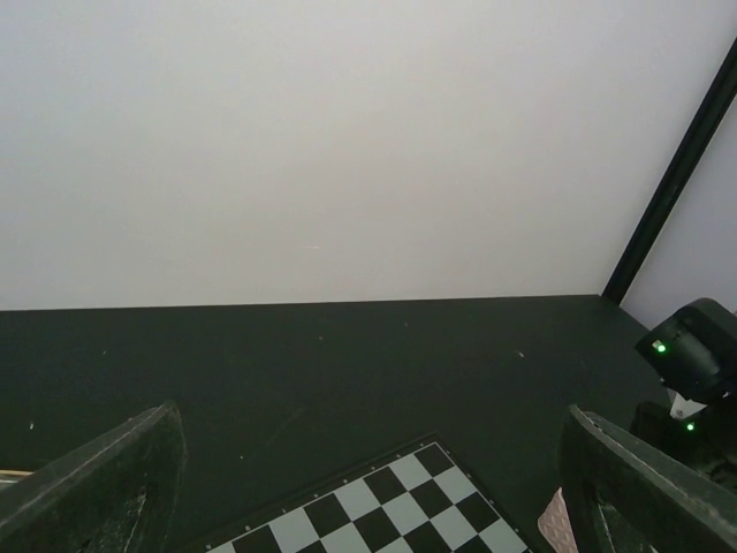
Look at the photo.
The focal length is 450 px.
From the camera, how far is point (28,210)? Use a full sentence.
The depth of point (28,210) is 52.6 cm.
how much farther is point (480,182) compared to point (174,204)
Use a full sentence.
With point (174,204) set to zero depth, point (480,182) sits at 12.8 cm.
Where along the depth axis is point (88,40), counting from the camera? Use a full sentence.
In this image, the depth of point (88,40) is roughly 46.0 cm.
